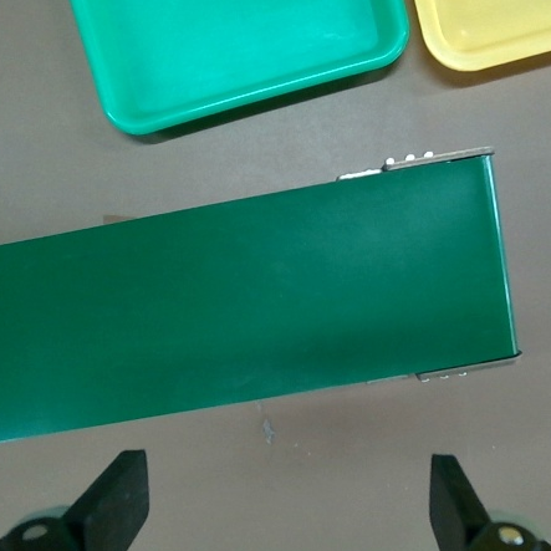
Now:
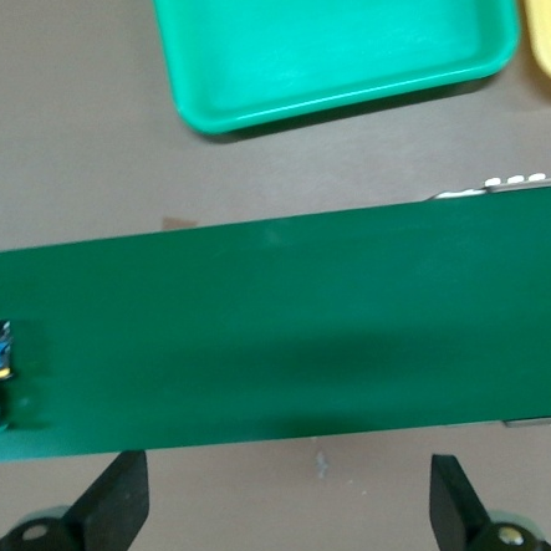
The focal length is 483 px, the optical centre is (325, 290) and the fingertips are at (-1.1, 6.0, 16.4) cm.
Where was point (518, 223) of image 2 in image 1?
[412, 196]
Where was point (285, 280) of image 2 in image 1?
[214, 262]
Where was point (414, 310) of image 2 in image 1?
[331, 280]
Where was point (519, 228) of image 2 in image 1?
[414, 201]
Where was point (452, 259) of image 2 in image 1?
[359, 232]
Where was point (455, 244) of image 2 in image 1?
[360, 219]
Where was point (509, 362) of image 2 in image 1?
[417, 321]
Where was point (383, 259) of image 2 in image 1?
[298, 237]
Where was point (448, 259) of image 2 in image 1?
[355, 233]
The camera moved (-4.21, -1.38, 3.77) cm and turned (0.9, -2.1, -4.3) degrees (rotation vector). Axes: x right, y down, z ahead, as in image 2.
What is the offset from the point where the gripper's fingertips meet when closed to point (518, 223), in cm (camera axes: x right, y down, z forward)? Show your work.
Match in image 1: (412, 196)
Lens distortion: small
With the camera's turn undone = (412, 196) rotated by (-0.9, 2.1, 4.3) degrees = (437, 211)
Parallax in x = 437 − 518 = -81 px
Pixels from centre = 437 − 325 = 112 px
Depth = (focal length × move right − pixels from centre × move ahead) / parallax = (483 × (-4.21) − 112 × 3.77) / (-81) = (-2033.43 − 422.24) / (-81) = -2455.67 / (-81) = 30.3 cm
Right of the camera = (x − centre x) × depth / focal length = (518 − 325) × 30.3 / 483 = 12.1 cm
Down from the camera = (y − centre y) × depth / focal length = (223 − 290) × 30.3 / 483 = -4.2 cm
From the fingertips = (right, down, depth) − fingertips = (12.1, -4.2, 30.3) − (-1.1, 6.0, 16.4) = (13.2, -10.2, 13.9) cm
Between the fingers? no
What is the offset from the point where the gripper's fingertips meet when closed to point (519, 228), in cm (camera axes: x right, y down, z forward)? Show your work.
Match in image 1: (414, 201)
Lens distortion: small
With the camera's turn undone = (414, 201) rotated by (-0.9, 2.1, 4.3) degrees = (438, 216)
Parallax in x = 438 − 519 = -81 px
Pixels from centre = 438 − 325 = 113 px
Depth = (focal length × move right − pixels from centre × move ahead) / parallax = (483 × (-4.21) − 113 × 3.77) / (-81) = (-2033.43 − 426.01) / (-81) = -2459.44 / (-81) = 30.4 cm
Right of the camera = (x − centre x) × depth / focal length = (519 − 325) × 30.4 / 483 = 12.2 cm
Down from the camera = (y − centre y) × depth / focal length = (228 − 290) × 30.4 / 483 = -3.9 cm
From the fingertips = (right, down, depth) − fingertips = (12.2, -3.9, 30.4) − (-1.1, 6.0, 16.4) = (13.3, -9.9, 14.0) cm
Between the fingers? no
